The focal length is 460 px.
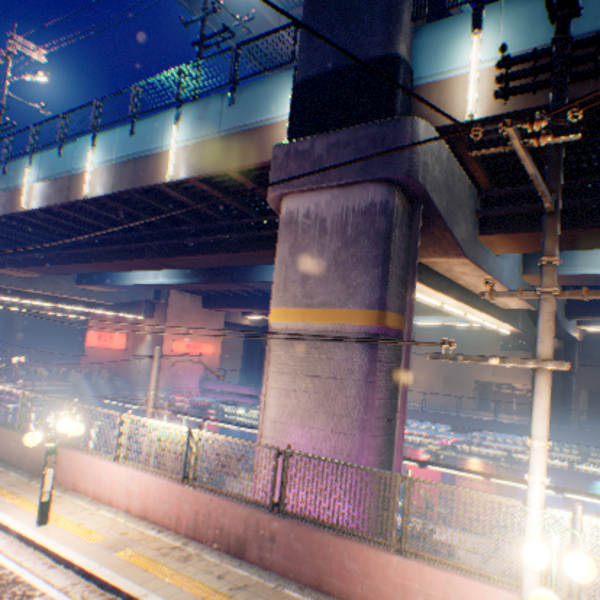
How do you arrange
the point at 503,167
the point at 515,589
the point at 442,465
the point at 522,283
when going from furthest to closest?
1. the point at 522,283
2. the point at 442,465
3. the point at 503,167
4. the point at 515,589

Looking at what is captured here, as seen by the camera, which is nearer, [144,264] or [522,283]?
[522,283]

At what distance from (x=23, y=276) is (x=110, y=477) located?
27164mm

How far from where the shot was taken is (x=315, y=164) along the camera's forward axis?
11.2 m

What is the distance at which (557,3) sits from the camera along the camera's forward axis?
19.7 feet

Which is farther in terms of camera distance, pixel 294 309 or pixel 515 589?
pixel 294 309

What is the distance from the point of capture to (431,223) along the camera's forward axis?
11036 millimetres

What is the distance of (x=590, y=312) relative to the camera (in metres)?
24.5

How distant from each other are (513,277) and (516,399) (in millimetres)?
37108

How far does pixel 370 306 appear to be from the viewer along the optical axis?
9.77 m

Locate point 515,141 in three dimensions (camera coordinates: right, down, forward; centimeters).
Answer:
(199, -145, 412)

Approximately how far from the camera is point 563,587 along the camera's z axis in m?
5.34

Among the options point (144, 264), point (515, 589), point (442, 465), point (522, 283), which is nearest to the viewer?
point (515, 589)

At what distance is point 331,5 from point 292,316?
7783 millimetres

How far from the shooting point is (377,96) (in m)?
10.5

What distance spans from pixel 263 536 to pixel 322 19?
1197 centimetres

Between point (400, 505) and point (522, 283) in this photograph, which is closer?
point (522, 283)

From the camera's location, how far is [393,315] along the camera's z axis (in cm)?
990

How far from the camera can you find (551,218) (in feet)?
18.3

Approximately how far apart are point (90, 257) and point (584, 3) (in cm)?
2358

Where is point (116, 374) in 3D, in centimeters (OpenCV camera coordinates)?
(-1682, 720, 4612)

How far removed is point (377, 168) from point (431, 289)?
4.94 m

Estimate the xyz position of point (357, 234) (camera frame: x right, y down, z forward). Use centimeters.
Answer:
(132, -143, 1026)
